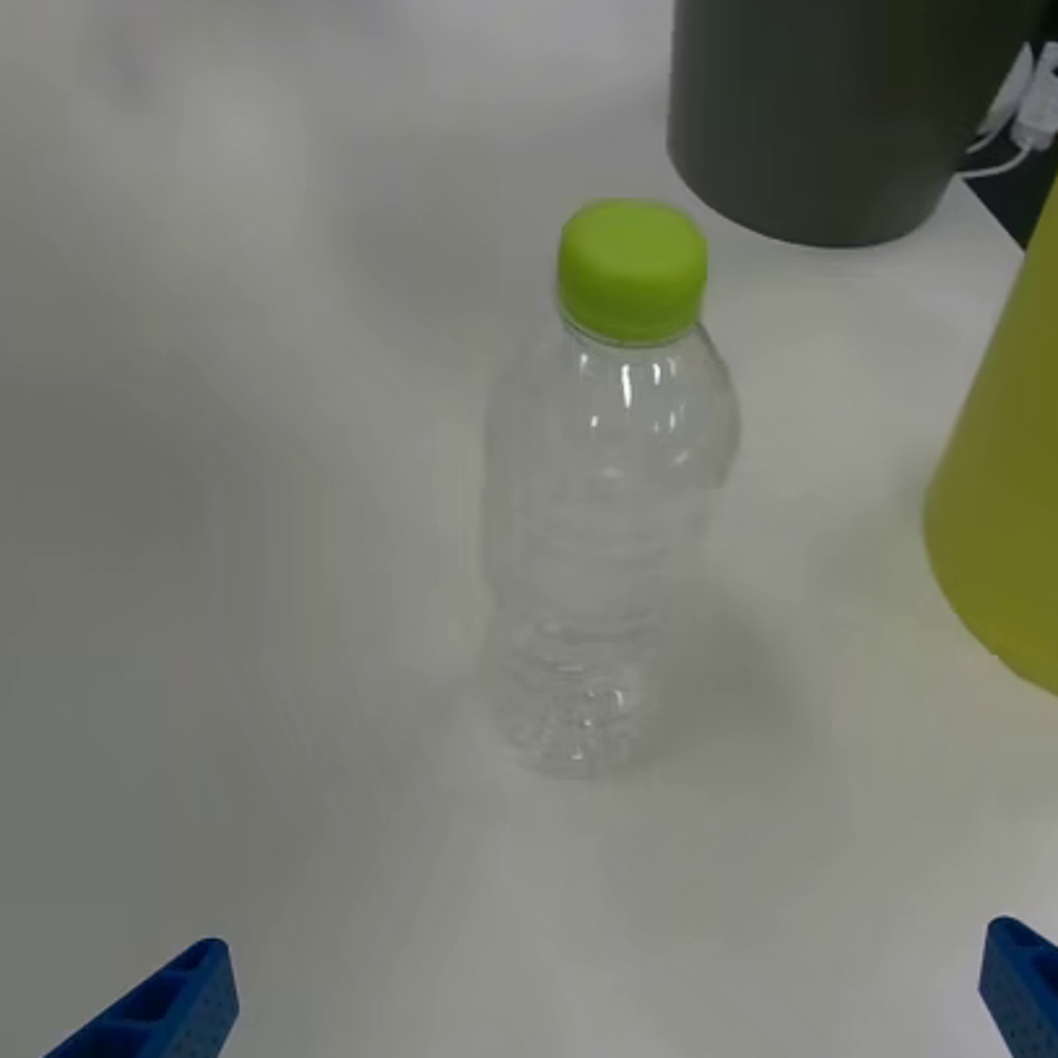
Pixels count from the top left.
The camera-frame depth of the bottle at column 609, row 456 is 23 centimeters.
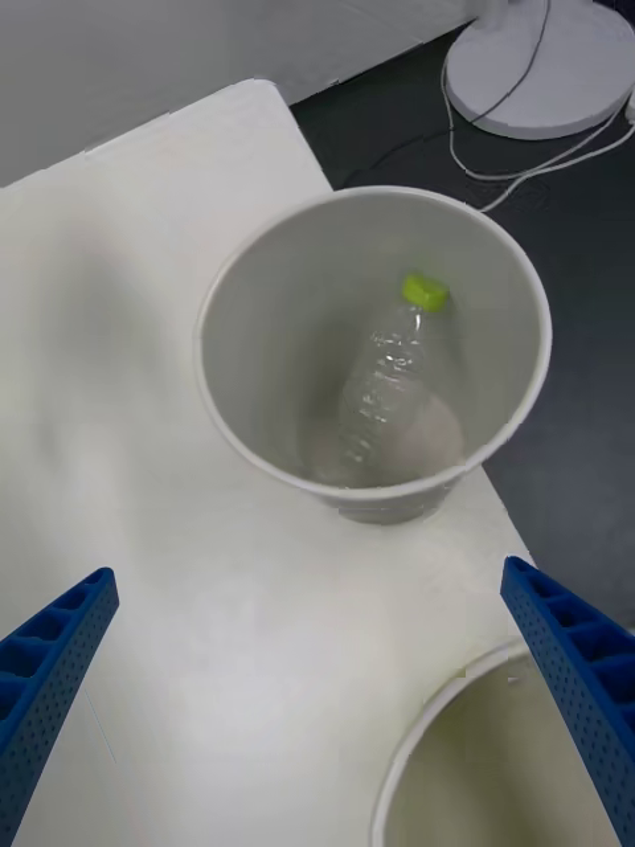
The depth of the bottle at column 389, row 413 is 49 centimeters.
